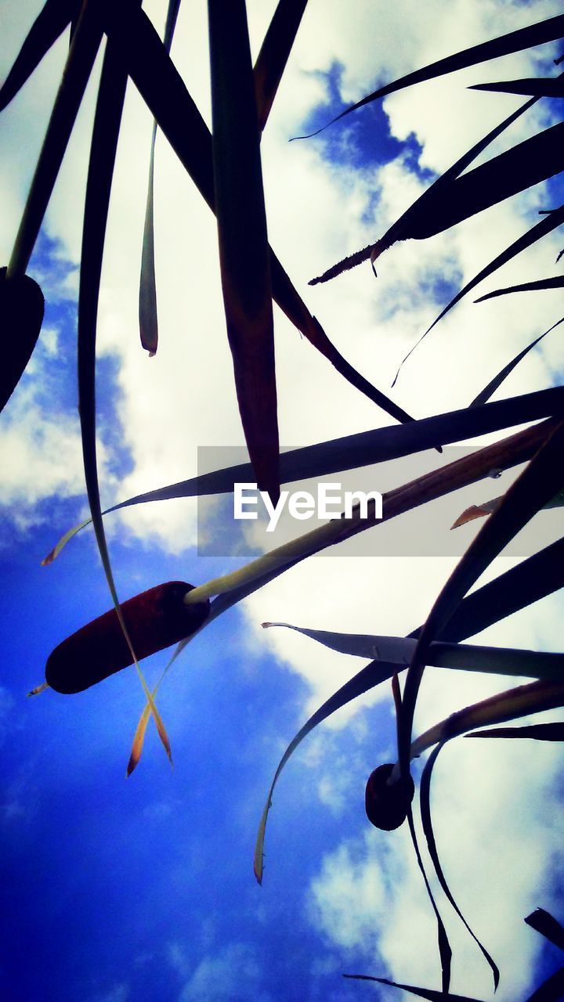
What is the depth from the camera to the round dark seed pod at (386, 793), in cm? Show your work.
Opposite edges: (389, 763), (389, 831)
True size across the line of sight: about 6.0 cm
Size in the image = 831 - 763 = 68 px
Focal length: about 500 px
Depth = focal length * true size / size in the image = 500 * 6.0 / 68 = 44.1 cm
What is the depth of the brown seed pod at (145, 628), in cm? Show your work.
Opposite edges: (47, 684), (208, 601)
True size across the line of sight: about 15.5 cm
Size in the image = sqrt((208 - 47)^2 + (684 - 601)^2) = 181 px
Depth = focal length * true size / size in the image = 500 * 15.5 / 181 = 42.8 cm
